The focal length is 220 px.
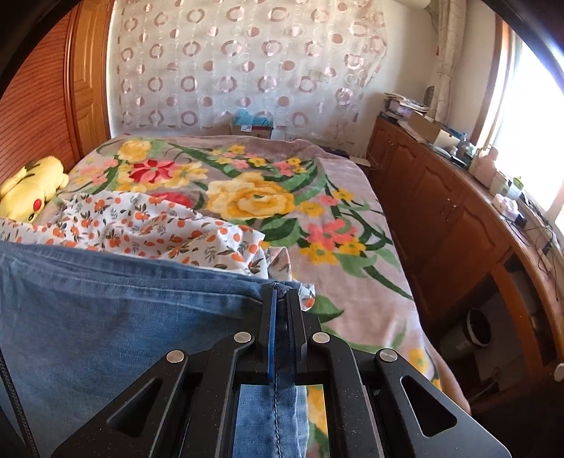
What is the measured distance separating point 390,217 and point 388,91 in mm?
1069

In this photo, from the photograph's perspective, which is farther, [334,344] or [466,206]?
[466,206]

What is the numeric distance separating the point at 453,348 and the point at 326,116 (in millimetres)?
1785

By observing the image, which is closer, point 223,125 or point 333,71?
point 333,71

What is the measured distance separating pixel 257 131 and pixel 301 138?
40.1cm

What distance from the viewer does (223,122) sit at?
1621 mm

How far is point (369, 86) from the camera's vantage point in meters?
1.360

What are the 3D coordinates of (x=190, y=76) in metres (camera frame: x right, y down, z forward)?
(-0.705, -1.293, 1.302)

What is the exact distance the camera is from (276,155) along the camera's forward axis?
1068 millimetres

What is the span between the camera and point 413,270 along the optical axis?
3.703ft

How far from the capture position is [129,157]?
85.0 cm

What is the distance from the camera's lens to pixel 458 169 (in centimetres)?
90.6

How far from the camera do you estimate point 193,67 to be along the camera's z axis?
4.106 ft

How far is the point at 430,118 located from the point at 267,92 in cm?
124.8

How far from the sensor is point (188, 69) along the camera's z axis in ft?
4.112

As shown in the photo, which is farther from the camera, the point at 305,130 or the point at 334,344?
the point at 305,130

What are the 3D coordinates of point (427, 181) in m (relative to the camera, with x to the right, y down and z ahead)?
(0.827, -0.336, 1.034)

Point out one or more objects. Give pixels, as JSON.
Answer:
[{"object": "bed", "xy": [345, 254]}]
